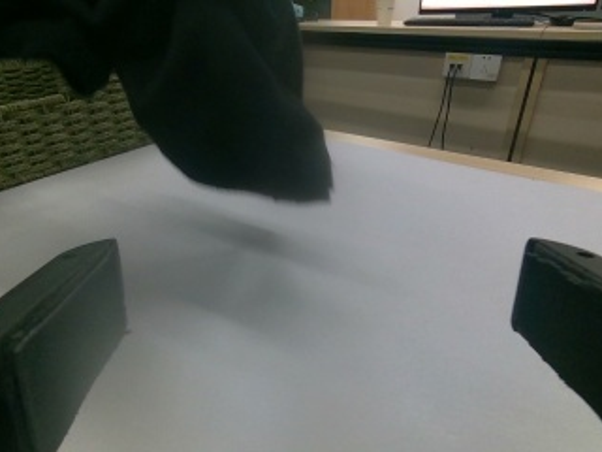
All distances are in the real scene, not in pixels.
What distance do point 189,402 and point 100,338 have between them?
11.4cm

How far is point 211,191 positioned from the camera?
0.373 metres

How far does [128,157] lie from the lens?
0.451 m

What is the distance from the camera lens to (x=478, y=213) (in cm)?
34.0

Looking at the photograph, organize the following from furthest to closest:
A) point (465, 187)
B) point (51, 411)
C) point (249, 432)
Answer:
point (465, 187), point (249, 432), point (51, 411)

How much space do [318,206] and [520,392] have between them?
0.203 metres

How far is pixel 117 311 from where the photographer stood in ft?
0.282

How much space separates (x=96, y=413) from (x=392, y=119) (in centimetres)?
152.6

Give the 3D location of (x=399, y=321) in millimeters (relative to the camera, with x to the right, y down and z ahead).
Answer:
(54, 52, 226)

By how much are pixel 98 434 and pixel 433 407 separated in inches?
5.56

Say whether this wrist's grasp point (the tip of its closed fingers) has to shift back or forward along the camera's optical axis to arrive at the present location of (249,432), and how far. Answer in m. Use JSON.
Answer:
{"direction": "forward", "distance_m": 0.053}

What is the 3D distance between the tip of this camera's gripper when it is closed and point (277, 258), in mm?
167

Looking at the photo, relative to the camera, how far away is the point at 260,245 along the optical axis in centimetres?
29.2

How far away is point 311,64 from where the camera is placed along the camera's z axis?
163.4 centimetres

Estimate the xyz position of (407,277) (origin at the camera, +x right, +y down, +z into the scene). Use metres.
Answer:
(0.067, 0.033, 0.262)

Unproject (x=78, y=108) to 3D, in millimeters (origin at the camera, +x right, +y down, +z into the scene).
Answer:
(-230, -121, 408)

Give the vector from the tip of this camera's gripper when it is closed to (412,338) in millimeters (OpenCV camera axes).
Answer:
(55, 52, 103)

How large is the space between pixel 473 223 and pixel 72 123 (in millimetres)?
391

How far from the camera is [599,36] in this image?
89.1cm

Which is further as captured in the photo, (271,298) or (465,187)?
(465,187)

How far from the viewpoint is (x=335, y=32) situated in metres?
1.211

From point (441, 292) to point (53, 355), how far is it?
0.736 ft

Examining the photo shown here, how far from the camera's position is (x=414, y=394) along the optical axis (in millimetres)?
185

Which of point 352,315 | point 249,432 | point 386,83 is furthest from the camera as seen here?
point 386,83

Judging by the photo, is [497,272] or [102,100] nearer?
[497,272]

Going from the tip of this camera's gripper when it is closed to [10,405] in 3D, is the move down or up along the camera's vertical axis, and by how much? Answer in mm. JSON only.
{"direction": "down", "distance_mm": 18}

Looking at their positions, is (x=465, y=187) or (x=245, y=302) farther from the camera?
(x=465, y=187)
